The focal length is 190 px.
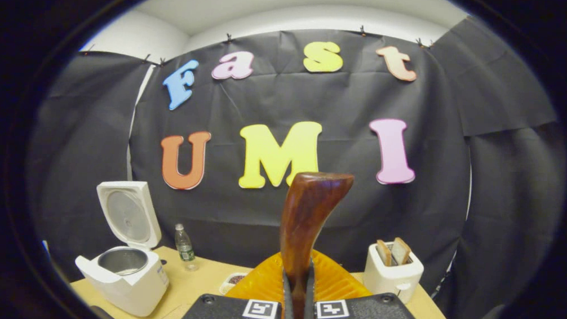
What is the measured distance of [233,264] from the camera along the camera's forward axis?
688 millimetres

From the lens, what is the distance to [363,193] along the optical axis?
25.71 inches

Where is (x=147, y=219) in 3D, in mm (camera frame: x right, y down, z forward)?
(-408, 181, 394)

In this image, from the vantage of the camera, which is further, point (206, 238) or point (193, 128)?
point (193, 128)

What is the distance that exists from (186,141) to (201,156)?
13.6 centimetres

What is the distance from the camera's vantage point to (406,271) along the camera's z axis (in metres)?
0.28

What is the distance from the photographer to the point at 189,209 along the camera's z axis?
0.75 meters

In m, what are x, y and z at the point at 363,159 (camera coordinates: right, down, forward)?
(0.320, -0.007, 0.675)

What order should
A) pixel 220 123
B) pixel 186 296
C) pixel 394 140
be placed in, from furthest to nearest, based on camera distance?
pixel 220 123 → pixel 394 140 → pixel 186 296

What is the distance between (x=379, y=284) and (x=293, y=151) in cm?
62.4

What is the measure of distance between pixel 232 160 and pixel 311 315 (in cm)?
77.1

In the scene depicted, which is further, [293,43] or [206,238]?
[293,43]

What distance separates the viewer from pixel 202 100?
84.0cm

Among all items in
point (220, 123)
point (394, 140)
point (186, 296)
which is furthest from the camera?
point (220, 123)

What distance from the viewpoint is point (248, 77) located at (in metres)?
0.84

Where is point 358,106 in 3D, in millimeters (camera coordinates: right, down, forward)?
(321, -270, 714)

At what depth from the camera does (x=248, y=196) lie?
0.74 metres

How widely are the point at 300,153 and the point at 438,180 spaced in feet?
2.13

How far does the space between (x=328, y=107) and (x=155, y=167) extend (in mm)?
946

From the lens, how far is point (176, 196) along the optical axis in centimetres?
77.8

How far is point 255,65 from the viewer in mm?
845

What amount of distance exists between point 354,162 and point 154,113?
3.769 feet

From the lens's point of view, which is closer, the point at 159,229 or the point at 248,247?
the point at 159,229
